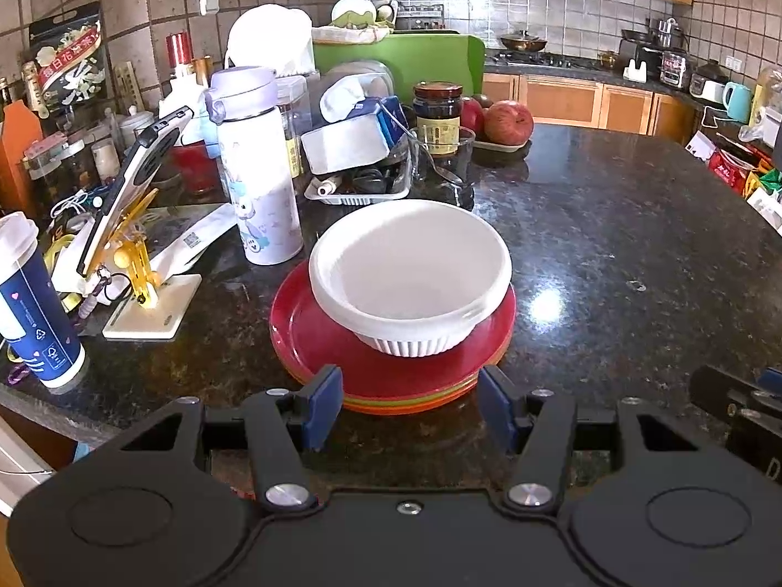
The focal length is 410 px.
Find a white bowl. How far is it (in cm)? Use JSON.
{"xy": [408, 275], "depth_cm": 29.9}
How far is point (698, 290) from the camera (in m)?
0.36
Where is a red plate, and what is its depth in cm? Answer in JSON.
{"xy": [380, 382], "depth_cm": 27.9}
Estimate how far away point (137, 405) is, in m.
0.26
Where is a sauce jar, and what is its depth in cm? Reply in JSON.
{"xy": [435, 103], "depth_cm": 50.3}
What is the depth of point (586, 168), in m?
0.61
